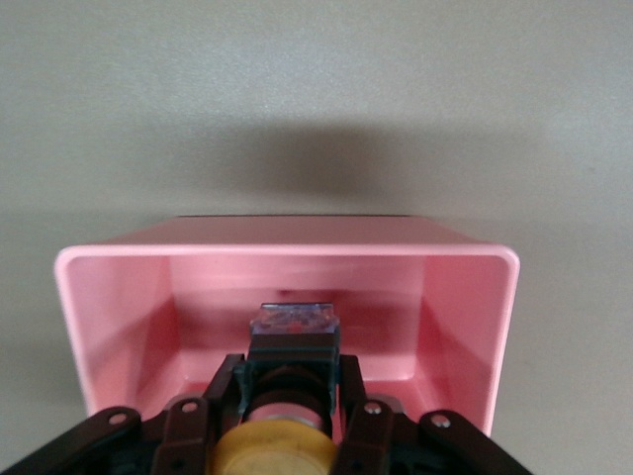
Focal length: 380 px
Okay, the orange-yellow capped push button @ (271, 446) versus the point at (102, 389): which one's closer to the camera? The orange-yellow capped push button @ (271, 446)
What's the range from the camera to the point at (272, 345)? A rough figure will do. About 14 centimeters
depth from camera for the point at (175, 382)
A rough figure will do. About 20 centimeters
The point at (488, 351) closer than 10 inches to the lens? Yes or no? Yes
